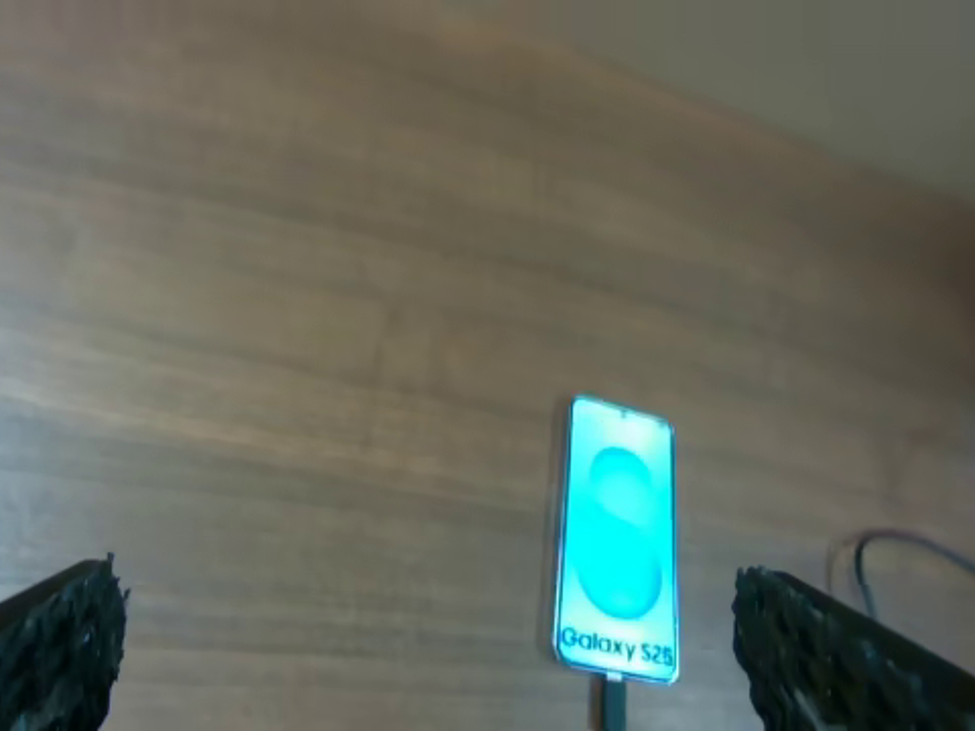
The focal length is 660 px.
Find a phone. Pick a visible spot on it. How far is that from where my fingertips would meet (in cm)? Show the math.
Where the fingertips would meet: at (435, 600), depth ≈ 9.5 cm
Phone: at (618, 587), depth ≈ 34.3 cm
Ahead = object depth - fingertip depth = 34.3 - 9.5 = 24.8 cm
Right of the fingertips ≈ 9.3 cm
Down from the fingertips ≈ 8.1 cm
Total distance = sqrt(ahead^2 + right^2 + down^2) = sqrt(24.8^2 + 9.3^2 + 8.1^2) = 27.7 cm
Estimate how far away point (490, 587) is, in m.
0.33
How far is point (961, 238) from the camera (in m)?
0.63
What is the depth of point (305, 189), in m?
0.39
